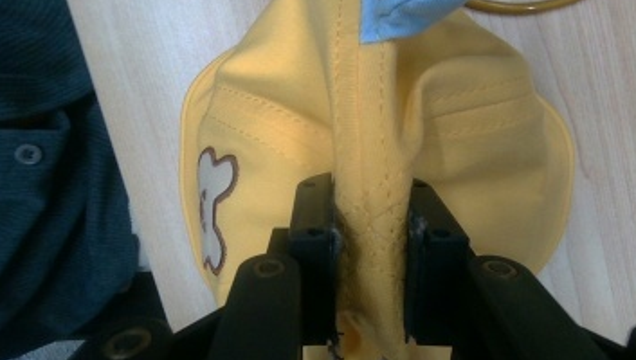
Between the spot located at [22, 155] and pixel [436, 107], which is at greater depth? The spot located at [22, 155].
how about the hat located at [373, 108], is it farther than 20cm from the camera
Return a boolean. False
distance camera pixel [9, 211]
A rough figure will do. 25cm.
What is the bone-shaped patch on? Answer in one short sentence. The bone-shaped patch is on the yellow fabric item.
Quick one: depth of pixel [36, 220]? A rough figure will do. 27cm.
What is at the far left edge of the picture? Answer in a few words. Dark teal clothing with a button
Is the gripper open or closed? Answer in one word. Closed
